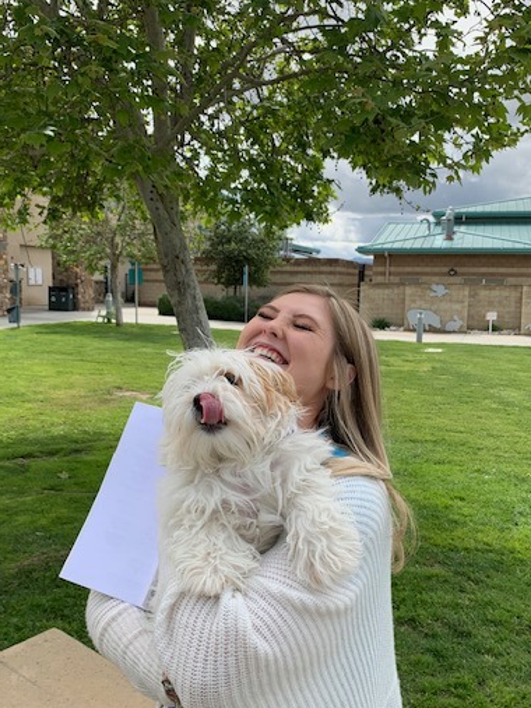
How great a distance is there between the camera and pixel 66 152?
4948mm

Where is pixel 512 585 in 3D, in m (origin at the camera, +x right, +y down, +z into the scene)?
(1.79, 1.68, 5.12)

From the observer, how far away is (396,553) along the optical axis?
1.85 meters

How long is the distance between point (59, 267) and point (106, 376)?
26410mm

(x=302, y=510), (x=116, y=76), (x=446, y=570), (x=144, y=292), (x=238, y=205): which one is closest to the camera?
(x=302, y=510)

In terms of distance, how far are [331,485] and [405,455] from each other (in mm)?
7955

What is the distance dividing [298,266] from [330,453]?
41.9 metres

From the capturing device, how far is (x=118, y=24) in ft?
19.5

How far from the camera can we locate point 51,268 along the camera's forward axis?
40.3 m

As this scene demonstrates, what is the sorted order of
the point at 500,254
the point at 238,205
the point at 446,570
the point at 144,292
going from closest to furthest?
the point at 446,570 → the point at 238,205 → the point at 500,254 → the point at 144,292

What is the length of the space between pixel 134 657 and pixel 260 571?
0.34 metres

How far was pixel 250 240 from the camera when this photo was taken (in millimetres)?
36122

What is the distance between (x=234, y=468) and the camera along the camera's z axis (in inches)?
51.2

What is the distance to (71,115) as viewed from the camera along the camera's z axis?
174 inches

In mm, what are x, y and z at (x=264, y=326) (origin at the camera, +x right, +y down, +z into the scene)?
(-1, -63, 1653)

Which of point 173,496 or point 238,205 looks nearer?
point 173,496

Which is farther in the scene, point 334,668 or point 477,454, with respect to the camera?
point 477,454

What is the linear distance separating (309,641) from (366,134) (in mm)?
3758

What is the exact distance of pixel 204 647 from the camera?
1.17 meters

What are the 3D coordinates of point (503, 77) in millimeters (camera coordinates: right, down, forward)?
(1401, -1622, 4288)

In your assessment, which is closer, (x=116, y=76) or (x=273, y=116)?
(x=116, y=76)

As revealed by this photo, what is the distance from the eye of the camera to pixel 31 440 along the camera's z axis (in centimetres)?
931

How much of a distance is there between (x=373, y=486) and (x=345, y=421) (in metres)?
0.29
